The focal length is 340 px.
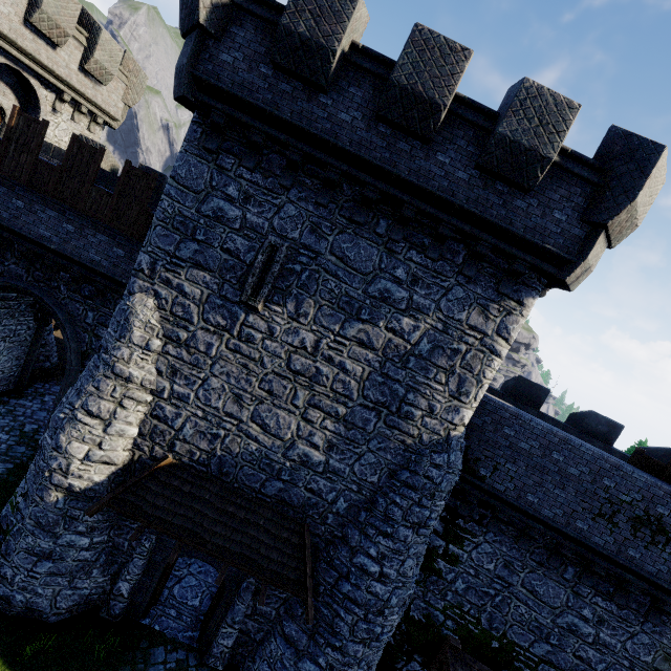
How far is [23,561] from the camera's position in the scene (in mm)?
8891

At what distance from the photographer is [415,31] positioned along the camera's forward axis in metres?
6.88

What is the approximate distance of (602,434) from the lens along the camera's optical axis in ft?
44.2

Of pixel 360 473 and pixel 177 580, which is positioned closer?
pixel 360 473

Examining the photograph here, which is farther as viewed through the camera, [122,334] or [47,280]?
[47,280]

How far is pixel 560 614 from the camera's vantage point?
34.7ft

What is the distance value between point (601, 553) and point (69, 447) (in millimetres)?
15101

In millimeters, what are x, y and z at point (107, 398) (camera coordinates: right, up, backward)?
(-5979, -1663, -8797)

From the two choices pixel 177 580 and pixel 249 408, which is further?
pixel 177 580

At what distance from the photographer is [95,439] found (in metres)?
8.89

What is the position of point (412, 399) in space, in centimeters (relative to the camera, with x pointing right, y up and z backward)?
(203, -170, -886)

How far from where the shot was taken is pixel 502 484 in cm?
1027

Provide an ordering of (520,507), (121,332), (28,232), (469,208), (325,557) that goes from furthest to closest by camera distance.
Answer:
(28,232) → (520,507) → (325,557) → (121,332) → (469,208)

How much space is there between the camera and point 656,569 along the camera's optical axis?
955 centimetres

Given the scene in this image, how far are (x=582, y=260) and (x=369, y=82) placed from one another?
20.6 feet

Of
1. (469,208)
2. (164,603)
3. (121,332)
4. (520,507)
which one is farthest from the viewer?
(164,603)

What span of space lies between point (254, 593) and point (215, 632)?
1843mm

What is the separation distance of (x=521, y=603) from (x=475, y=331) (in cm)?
929

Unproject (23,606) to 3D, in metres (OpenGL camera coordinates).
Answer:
(-8.29, -7.20, -8.91)

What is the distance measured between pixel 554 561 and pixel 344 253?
11.3 metres

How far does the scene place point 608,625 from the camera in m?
10.3

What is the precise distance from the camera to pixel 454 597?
1120 cm

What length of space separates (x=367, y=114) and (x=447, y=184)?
2.39 meters
